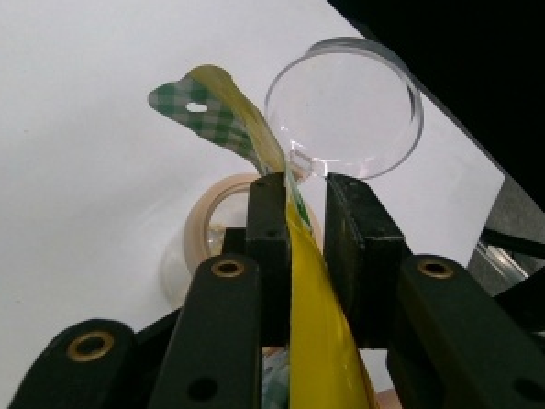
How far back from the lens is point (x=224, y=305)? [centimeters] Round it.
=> About 7 centimeters
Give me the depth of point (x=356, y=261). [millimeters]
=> About 81 millimeters
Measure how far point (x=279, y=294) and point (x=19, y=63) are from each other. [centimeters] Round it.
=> About 31 centimeters
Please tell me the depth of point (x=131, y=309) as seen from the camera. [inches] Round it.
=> About 10 inches
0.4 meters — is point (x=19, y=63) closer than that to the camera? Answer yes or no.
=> Yes
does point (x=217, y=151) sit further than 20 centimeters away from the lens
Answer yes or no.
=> Yes
